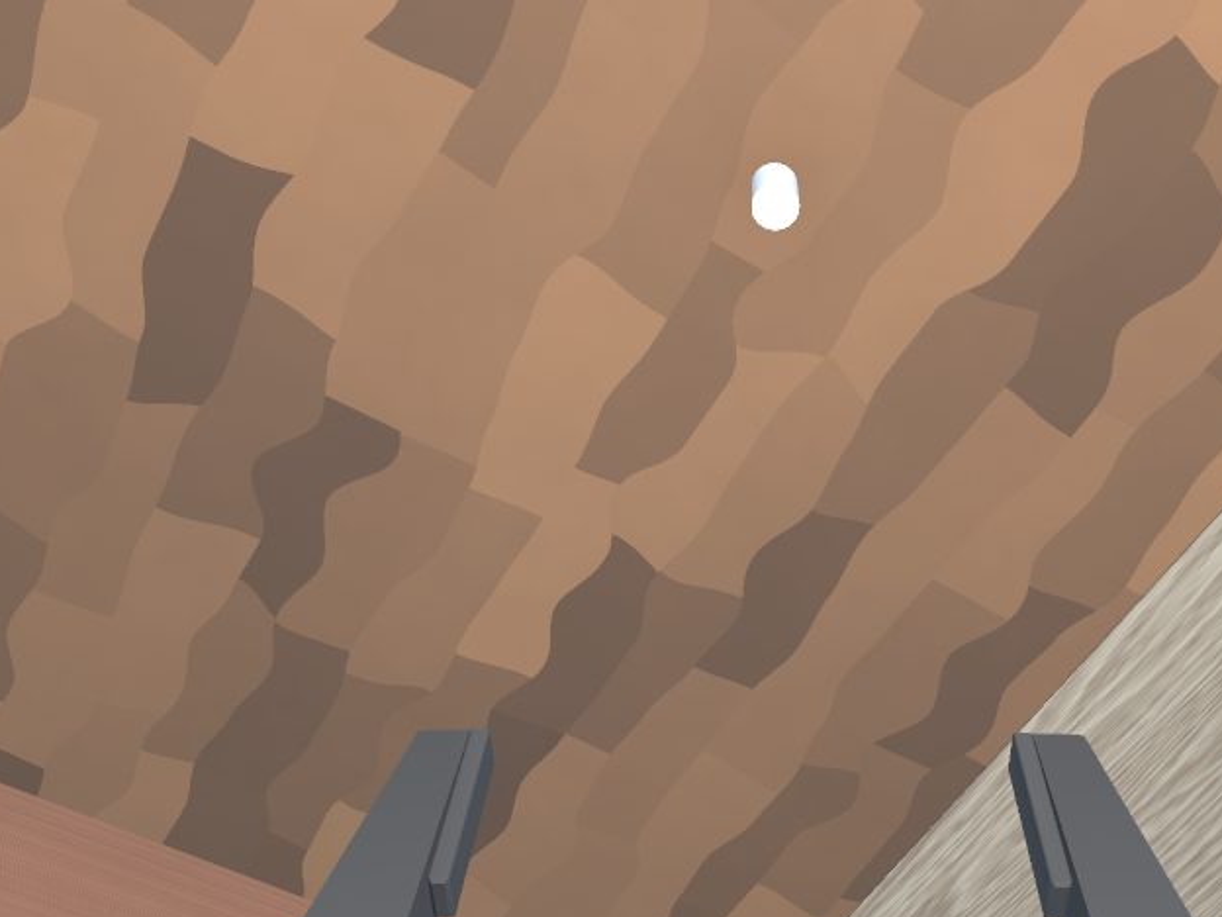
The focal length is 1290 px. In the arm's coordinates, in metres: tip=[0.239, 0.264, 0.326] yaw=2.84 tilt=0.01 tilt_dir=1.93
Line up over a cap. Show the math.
Cap: at (774, 196)
Going straight down, the gripper lands at: (752, 127)
Error right in the image ~ 0.007 m
Error up in the image ~ -0.016 m
Image right, in the arm's axes = (cos(yaw), sin(yaw)) = (cos(2.84), sin(2.84)) = (-0.955, 0.297)
Image up, in the arm's axes = (-sin(yaw), cos(yaw)) = (-0.297, -0.955)
Move = error right * image right + error up * image up = 0.007 * (-0.955, 0.297) + (-0.016) * (-0.297, -0.955) = (-0.002, 0.017) m
Goal = tip + move = (0.239, 0.264) + (-0.002, 0.017) = (0.237, 0.281) m
Distance to move = sqrt((-0.002)**2 + 0.017**2) = 0.017 m
Lined up before the move (within 0.02 m)? 0.017 < 0.02, so yes
